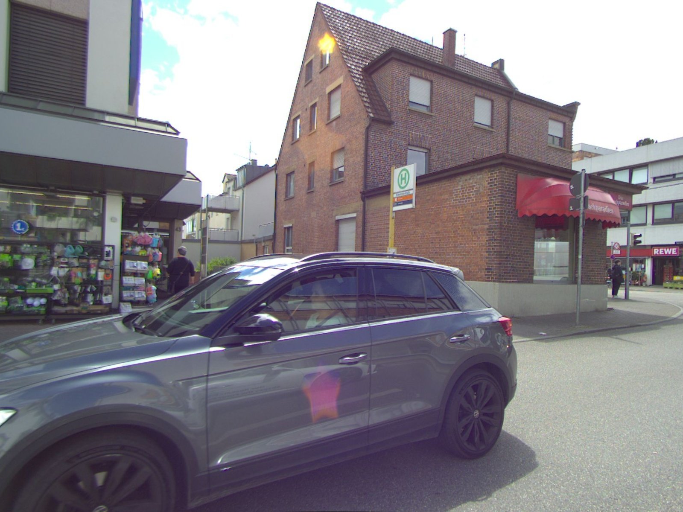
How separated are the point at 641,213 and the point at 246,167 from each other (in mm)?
35463

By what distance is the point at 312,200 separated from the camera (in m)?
21.3

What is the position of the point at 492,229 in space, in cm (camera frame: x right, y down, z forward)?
(405, -68, 1133)

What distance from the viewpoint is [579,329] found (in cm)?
972

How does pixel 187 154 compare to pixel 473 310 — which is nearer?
pixel 473 310

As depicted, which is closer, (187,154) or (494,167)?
(187,154)

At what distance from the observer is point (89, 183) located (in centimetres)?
809

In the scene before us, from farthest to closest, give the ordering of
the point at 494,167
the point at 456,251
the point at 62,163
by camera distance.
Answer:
the point at 456,251
the point at 494,167
the point at 62,163

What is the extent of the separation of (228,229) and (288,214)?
1193cm

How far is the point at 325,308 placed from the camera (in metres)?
4.38

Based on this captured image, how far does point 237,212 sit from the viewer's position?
34.4 m

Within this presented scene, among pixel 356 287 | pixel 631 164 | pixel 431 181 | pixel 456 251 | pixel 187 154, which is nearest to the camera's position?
pixel 356 287

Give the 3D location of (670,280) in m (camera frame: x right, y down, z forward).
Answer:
(27.61, 2.00, 35.47)

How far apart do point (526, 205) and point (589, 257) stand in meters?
3.83

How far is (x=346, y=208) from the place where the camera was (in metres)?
18.2

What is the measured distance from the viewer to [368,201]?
16.7m

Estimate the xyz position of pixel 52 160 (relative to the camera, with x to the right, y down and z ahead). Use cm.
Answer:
(-520, -165, 753)

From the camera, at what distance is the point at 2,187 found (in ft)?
29.9

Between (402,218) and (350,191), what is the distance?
3.91m

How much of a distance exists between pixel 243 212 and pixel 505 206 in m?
25.3

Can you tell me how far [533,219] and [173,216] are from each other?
12092mm

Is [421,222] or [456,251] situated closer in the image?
[456,251]

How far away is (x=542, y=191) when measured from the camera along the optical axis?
11135 mm
